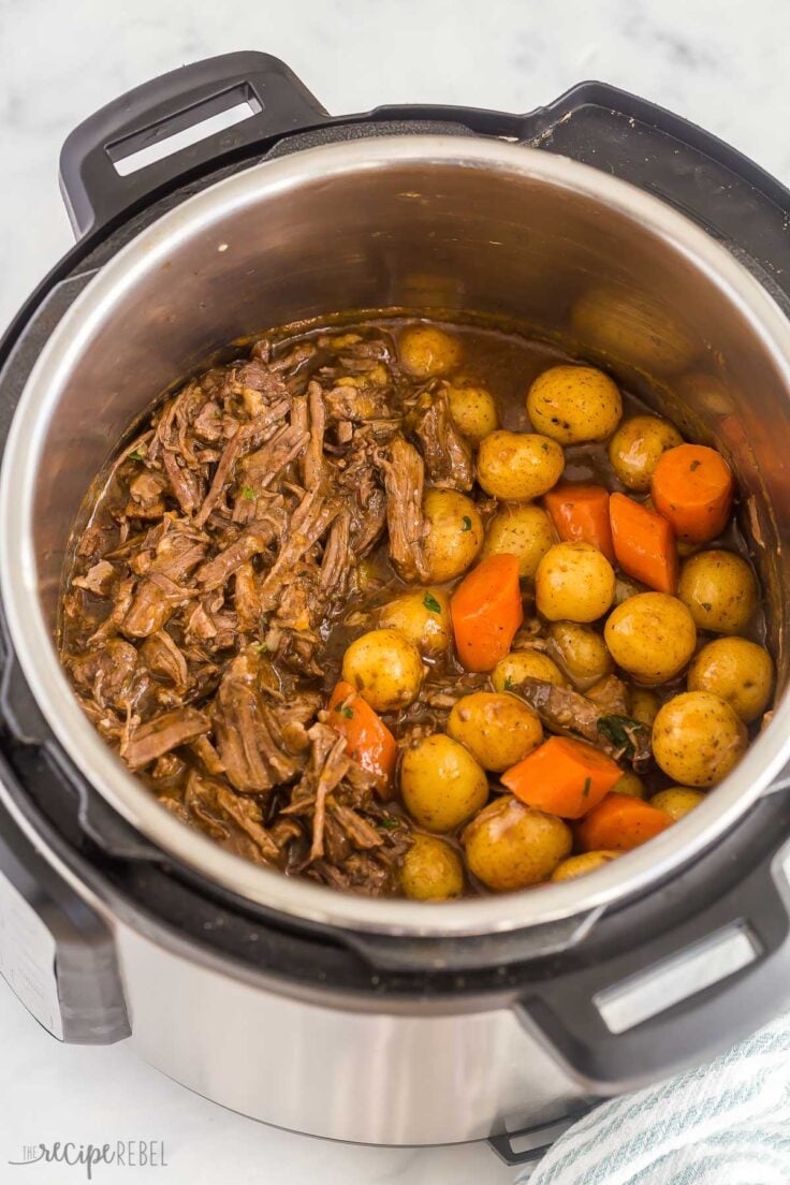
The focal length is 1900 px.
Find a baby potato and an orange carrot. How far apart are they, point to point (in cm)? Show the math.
Baby potato: at (514, 844), depth ~ 58.7 cm
Orange carrot: at (562, 777), depth ~ 59.9 cm
Offset across the image ~ 2.5 cm
Depth offset = 59.9 - 58.7 = 1.2 cm
Total distance = sqrt(offset across the image**2 + depth offset**2) = sqrt(2.5**2 + 1.2**2) = 2.8 cm
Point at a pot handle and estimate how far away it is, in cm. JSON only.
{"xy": [174, 117], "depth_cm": 60.6}
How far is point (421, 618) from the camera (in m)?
0.642
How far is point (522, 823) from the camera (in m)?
0.589
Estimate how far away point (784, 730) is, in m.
0.523
